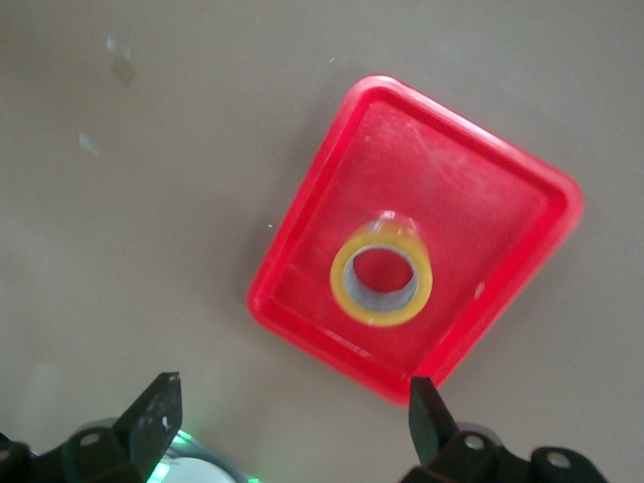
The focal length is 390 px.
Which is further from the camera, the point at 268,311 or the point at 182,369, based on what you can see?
the point at 182,369

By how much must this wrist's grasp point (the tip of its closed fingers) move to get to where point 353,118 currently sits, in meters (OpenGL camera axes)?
(0.042, 0.192, -0.250)

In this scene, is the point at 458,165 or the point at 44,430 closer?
the point at 458,165

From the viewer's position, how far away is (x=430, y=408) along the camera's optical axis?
0.12 m

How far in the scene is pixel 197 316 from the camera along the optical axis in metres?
0.56

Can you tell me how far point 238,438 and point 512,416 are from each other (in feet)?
1.33

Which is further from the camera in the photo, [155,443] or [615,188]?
[615,188]

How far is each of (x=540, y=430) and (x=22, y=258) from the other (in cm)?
78.5

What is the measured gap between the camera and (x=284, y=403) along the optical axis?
1.884 feet

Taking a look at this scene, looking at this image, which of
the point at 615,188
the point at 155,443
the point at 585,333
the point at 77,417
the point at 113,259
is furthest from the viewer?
the point at 77,417

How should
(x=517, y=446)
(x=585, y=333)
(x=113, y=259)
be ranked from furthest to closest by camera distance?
1. (x=113, y=259)
2. (x=517, y=446)
3. (x=585, y=333)

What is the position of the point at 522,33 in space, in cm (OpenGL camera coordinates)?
(19.0, 20.1, -37.0)

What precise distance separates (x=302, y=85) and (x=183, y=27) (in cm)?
15.3

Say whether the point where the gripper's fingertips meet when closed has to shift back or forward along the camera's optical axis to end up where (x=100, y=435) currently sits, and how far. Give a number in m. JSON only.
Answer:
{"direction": "back", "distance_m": 0.056}

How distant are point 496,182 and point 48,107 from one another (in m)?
0.57

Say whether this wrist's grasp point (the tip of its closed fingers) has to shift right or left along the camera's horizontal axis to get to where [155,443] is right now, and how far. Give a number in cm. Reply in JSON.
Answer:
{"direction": "left", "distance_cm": 4.5}

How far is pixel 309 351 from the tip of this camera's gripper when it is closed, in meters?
0.35

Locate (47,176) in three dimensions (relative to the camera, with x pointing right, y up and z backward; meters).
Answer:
(-0.389, 0.094, -0.543)

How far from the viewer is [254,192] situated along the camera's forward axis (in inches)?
18.98

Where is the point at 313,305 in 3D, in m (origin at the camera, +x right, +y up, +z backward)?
(-0.014, -0.082, -0.513)

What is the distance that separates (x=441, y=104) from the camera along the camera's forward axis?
15.90 inches

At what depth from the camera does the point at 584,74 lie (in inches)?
14.54

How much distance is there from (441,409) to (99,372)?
681 millimetres

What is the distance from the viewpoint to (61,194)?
1.794 feet

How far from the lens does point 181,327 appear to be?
0.57 m

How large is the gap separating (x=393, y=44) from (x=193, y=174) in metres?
0.28

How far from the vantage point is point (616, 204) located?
39.7 centimetres
